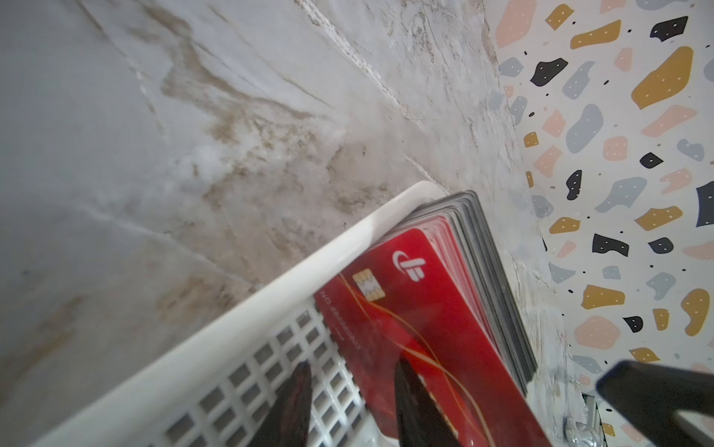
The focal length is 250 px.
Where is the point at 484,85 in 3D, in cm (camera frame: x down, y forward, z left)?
(-16.1, 29.5, -15.4)

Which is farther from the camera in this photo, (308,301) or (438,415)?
(308,301)

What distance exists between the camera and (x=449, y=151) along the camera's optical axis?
0.686 ft

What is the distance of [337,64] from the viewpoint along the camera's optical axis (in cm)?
13.5

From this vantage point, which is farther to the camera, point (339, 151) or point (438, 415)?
point (339, 151)

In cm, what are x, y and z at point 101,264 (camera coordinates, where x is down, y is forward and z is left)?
(0.8, 6.5, 6.5)

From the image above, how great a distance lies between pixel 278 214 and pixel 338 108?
66 mm

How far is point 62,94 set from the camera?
6.5 centimetres

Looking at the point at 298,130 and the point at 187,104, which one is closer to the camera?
the point at 187,104

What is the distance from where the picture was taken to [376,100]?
0.15 meters

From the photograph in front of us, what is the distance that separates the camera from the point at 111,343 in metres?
0.06

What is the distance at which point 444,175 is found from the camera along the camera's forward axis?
0.645 ft

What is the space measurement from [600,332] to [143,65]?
0.60 meters

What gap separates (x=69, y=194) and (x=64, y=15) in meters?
0.05

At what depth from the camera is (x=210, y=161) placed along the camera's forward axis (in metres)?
0.09

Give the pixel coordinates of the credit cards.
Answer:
(424,310)

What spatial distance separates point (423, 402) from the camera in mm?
70

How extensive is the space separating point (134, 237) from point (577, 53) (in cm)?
50.8
